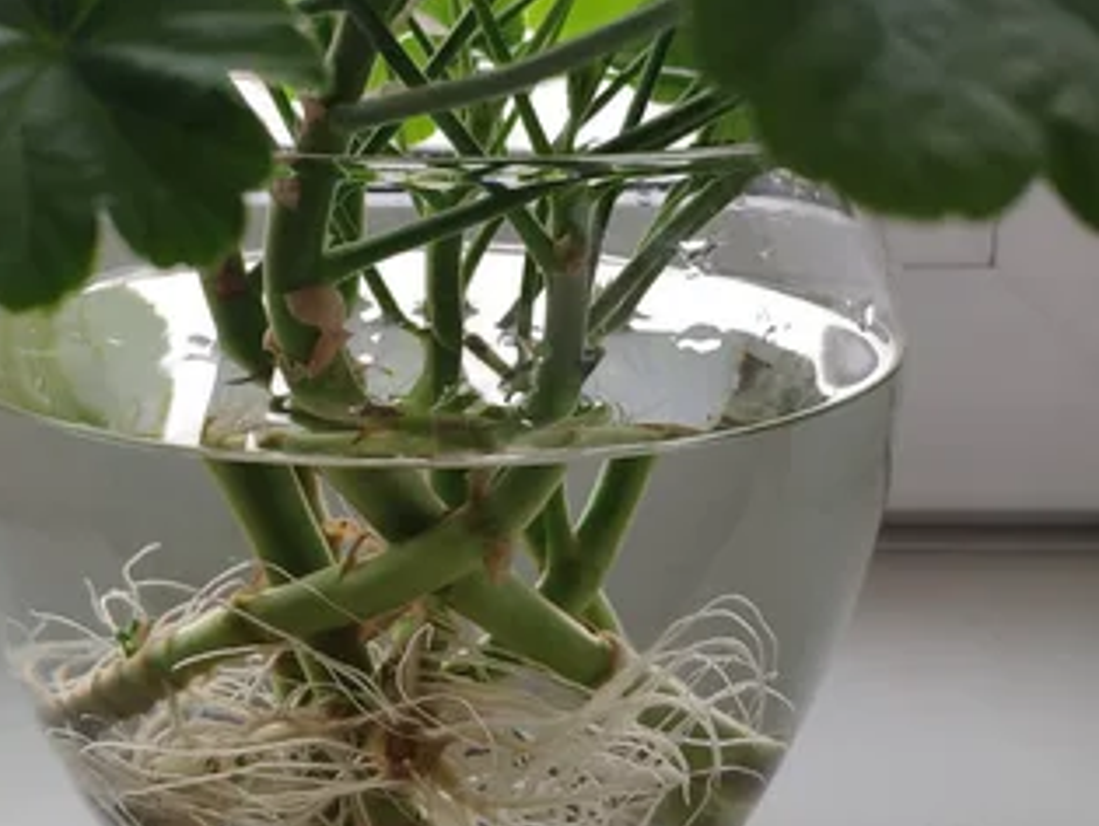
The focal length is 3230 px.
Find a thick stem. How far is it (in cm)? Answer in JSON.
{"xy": [365, 603], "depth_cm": 51.9}
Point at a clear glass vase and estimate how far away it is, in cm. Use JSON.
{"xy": [439, 582], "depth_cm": 51.9}
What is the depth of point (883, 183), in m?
0.37
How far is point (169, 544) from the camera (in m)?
0.55
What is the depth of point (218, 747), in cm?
54.2
